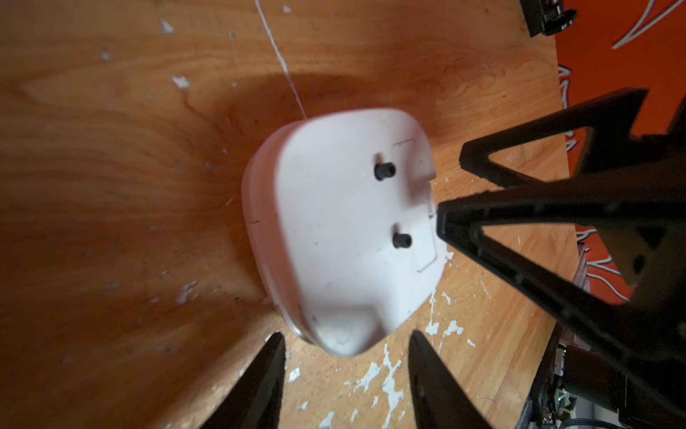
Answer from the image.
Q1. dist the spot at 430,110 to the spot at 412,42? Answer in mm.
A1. roughly 48mm

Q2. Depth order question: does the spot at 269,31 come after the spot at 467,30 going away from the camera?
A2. nope

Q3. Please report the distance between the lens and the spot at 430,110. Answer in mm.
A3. roughly 189mm

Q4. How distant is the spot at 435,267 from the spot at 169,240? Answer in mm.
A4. roughly 117mm

